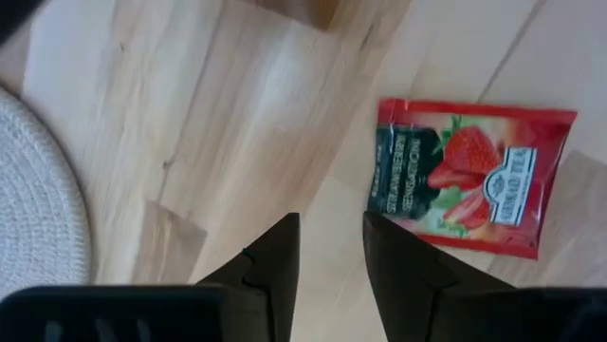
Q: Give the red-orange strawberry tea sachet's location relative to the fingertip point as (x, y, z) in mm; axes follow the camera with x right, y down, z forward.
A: 59, -27, 21
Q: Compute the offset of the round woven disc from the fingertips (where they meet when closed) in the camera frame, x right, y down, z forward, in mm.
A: -168, 23, 75
